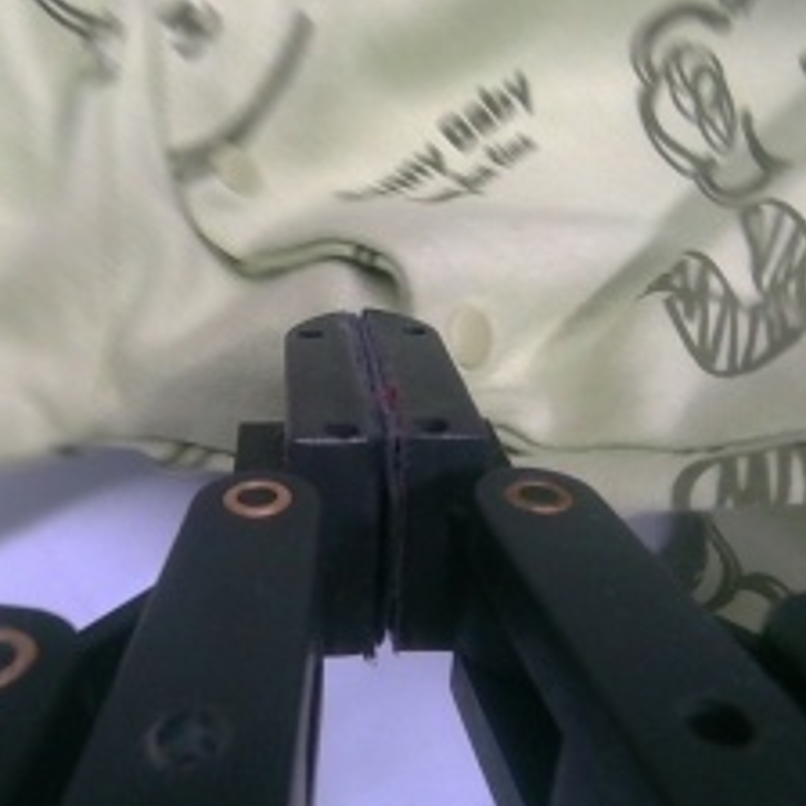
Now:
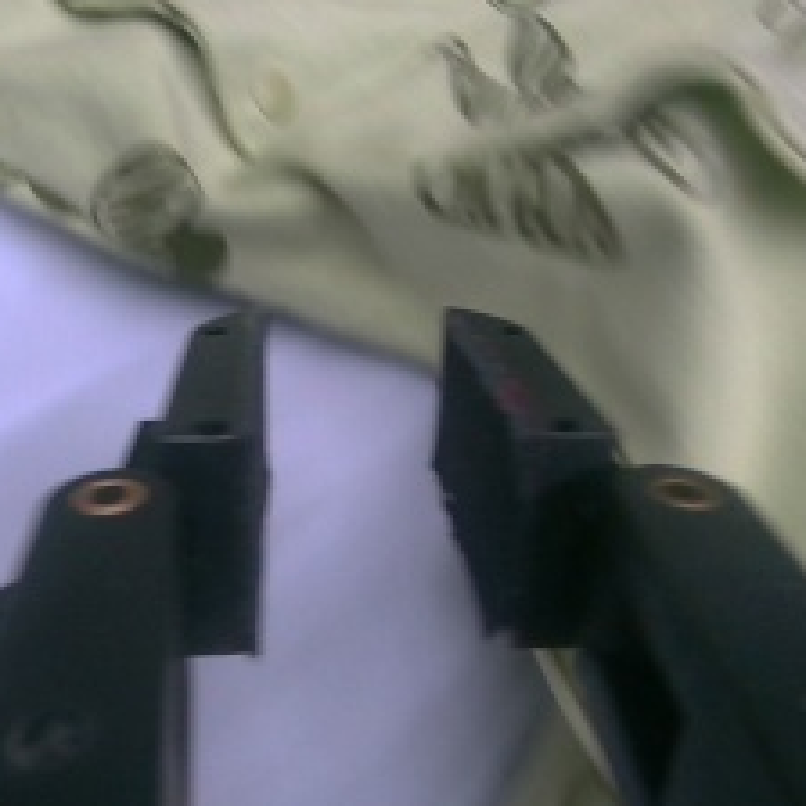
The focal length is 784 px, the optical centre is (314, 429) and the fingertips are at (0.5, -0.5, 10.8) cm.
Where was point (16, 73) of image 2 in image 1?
[185, 358]
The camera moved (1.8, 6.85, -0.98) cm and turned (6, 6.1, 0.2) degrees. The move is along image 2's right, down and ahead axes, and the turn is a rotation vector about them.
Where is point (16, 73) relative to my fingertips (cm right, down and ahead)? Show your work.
Match in image 1: (185, 358)
Lens distortion: small
Without the rotation = (185, 358) rotated by (-6, -6.1, -0.2) degrees = (98, 440)
Parallax in y = 440 - 73 = 367 px
Pixels from centre = 440 - 429 = 11 px
Depth = (focal length * move down - pixels from centre * move ahead) / parallax = (784 * 6.85 - 11 * (-0.98)) / 367 = (5370.4 - (-10.78)) / 367 = 5381.18 / 367 = 14.7 cm
Right of the camera = (x - centre x) * depth / focal length = (16 - 314) * 14.7 / 784 = -5.6 cm
Down from the camera = (y - centre y) * depth / focal length = (73 - 429) * 14.7 / 784 = -6.7 cm
From the fingertips = (right, down, depth) - fingertips = (-5.6, -6.7, 14.7) - (0.5, -0.5, 10.8) = (-6.1, -6.2, 3.9) cm
If I closed now, would that point be between the fingertips? no
